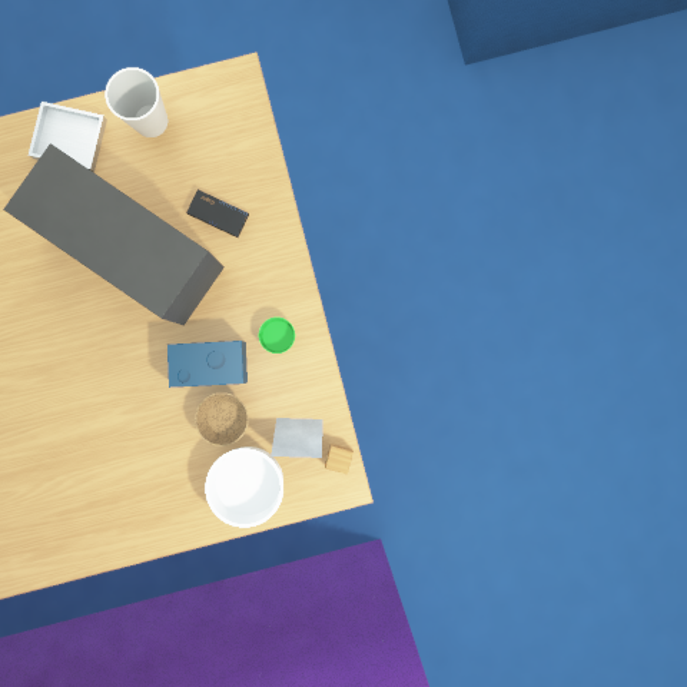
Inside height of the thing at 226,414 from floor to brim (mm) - 28mm
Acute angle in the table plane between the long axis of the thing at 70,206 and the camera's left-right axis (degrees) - 34°
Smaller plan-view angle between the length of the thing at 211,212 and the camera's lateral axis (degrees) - 25°
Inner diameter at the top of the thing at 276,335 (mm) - 53mm
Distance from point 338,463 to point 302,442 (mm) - 65mm
